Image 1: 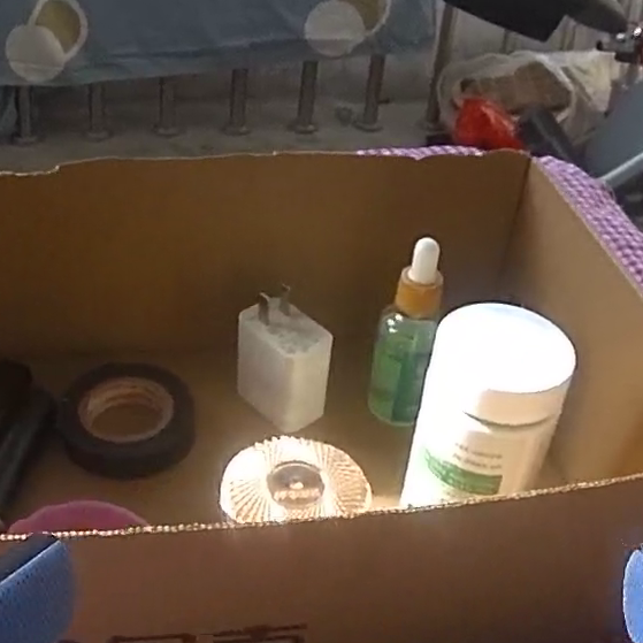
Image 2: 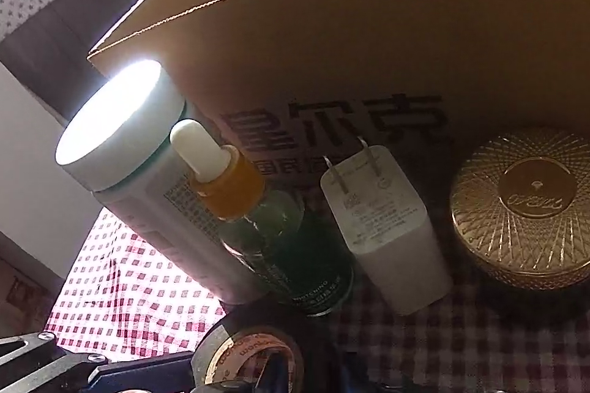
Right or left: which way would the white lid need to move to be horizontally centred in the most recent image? right
